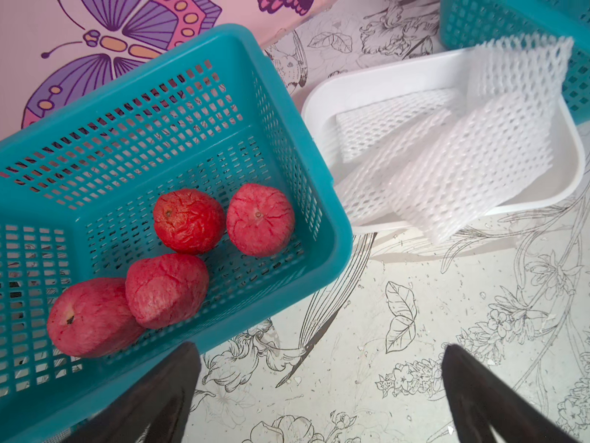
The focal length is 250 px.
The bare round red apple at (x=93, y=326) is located 9.7 inches from the end effector's fingertips.
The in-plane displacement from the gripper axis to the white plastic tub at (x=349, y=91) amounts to 1.2 inches right and 3.2 inches up.
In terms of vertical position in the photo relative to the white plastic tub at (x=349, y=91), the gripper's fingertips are further down.
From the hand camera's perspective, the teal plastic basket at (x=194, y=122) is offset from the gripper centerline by 1.9 inches up.
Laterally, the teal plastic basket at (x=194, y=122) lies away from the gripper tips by 6.1 inches left.
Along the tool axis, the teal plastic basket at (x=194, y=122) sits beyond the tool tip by 10.1 inches.
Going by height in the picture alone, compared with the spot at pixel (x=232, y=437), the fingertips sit higher.
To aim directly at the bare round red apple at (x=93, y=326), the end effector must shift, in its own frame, down.
